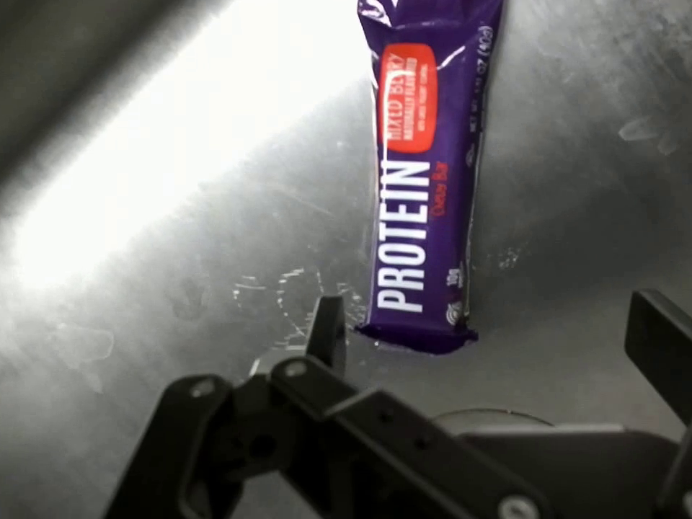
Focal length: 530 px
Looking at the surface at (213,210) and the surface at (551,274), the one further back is the surface at (213,210).
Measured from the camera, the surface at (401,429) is 0.086 meters away.
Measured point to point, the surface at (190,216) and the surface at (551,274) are 0.151 meters apart.
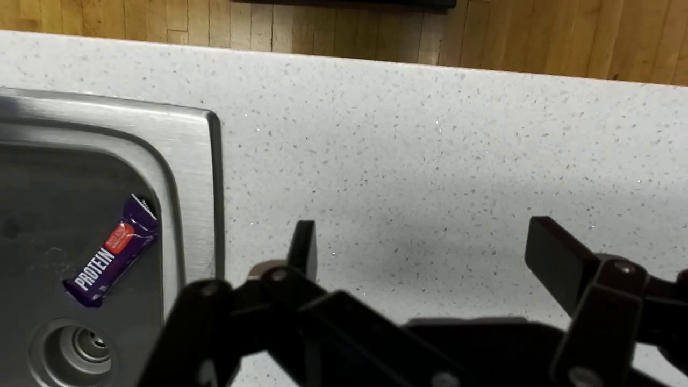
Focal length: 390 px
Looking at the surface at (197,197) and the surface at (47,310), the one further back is the surface at (47,310).
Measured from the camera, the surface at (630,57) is 1.071 meters away.
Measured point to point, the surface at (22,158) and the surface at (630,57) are 1.336 meters apart.
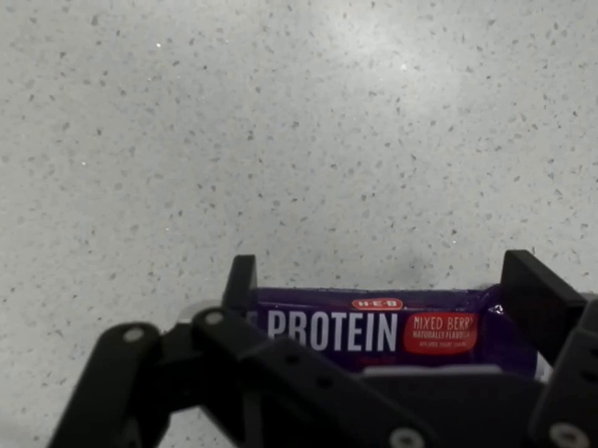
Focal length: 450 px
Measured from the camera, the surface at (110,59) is 0.193 meters away.
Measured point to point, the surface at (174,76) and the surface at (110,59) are 0.028 meters apart.
